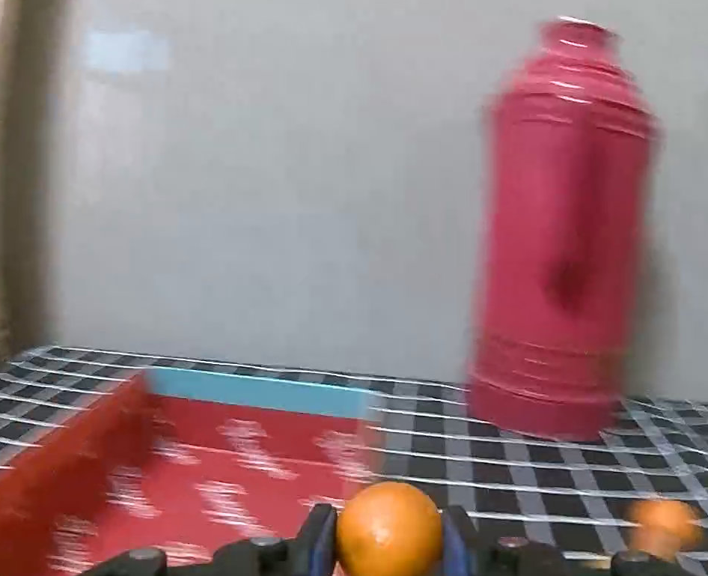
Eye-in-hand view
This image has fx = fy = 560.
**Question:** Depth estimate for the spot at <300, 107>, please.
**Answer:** 58.7 cm

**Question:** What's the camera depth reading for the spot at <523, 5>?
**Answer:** 54.0 cm

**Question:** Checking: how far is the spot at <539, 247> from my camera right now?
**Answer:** 42.0 cm

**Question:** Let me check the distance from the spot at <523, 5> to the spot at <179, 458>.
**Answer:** 55.8 cm

